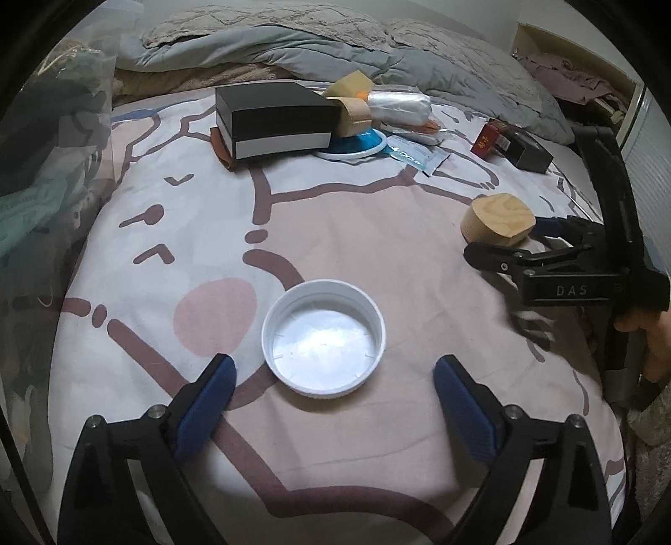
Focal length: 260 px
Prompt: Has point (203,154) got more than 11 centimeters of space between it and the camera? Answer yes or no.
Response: yes

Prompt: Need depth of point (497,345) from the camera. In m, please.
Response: Around 0.116 meters.

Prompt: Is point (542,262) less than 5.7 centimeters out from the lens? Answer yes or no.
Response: no

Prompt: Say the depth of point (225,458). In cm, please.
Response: Roughly 7.7 centimeters.

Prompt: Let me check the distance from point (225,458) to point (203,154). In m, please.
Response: Roughly 0.253 meters in a straight line.

